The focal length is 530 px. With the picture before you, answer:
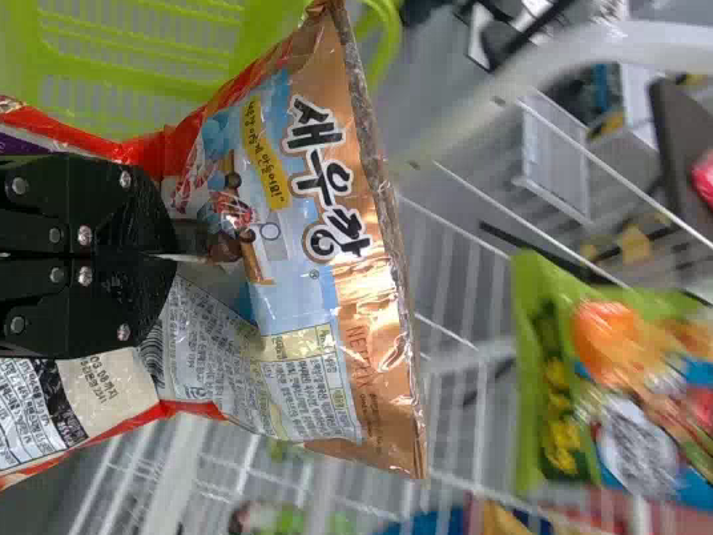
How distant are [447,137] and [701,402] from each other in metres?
0.204

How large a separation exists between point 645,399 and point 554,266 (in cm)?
10.7

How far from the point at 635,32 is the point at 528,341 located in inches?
7.66

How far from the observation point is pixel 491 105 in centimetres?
28.7

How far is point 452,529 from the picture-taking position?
0.424 meters

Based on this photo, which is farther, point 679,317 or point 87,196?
point 679,317

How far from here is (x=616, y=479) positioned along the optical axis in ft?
0.967

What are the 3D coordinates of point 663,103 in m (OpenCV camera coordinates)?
(0.659, -0.354, 1.114)

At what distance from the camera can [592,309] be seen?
33.7 centimetres

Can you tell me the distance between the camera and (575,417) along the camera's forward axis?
0.306 m

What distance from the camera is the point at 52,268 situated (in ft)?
0.395

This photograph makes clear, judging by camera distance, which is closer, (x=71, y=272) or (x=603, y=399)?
(x=71, y=272)

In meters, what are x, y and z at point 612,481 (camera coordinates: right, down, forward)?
(0.143, 0.120, 0.295)

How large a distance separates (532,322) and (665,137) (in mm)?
933

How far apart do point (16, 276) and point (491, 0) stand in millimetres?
2406

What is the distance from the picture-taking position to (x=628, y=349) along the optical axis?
0.313m

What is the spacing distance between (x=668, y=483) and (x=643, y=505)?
0.020 meters

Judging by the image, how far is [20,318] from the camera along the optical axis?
4.52 inches

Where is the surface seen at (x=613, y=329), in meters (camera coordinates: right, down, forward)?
(0.159, 0.038, 0.325)

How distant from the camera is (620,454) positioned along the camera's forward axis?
11.55 inches

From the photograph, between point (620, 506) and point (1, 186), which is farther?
point (620, 506)
